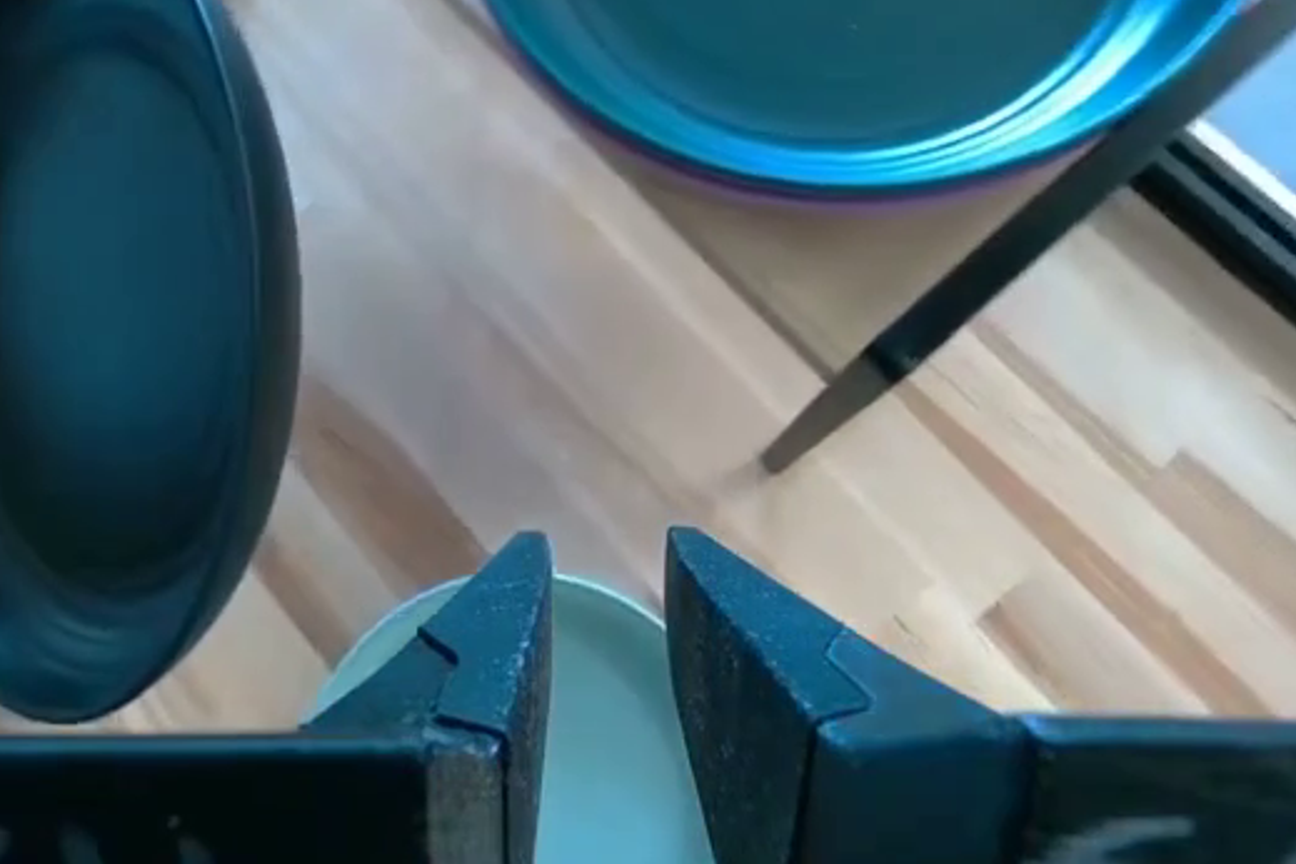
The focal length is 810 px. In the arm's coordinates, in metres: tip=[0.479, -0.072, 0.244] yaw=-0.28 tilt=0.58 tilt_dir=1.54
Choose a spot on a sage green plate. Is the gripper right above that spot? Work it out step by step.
Sage green plate: at (603, 737)
Where the gripper would land: (645, 583)
Offset right in the image ≈ -0.019 m
Offset up in the image ≈ -0.064 m
Image right, in the arm's axes = (cos(yaw), sin(yaw)) = (cos(-0.28), sin(-0.28)) = (0.961, -0.276)
Image up, in the arm's axes = (-sin(yaw), cos(yaw)) = (0.276, 0.961)
Move = offset right × image right + offset up × image up = -0.019 × (0.961, -0.276) + (-0.064) × (0.276, 0.961) = (-0.036, -0.056) m
Goal = tip + move = (0.479, -0.072) + (-0.036, -0.056) = (0.443, -0.128) m
Distance to move = √((-0.036)² + (-0.056)²) = 0.067 m
Lined up (within 0.02 m)? 0.067 ≥ 0.02, so no
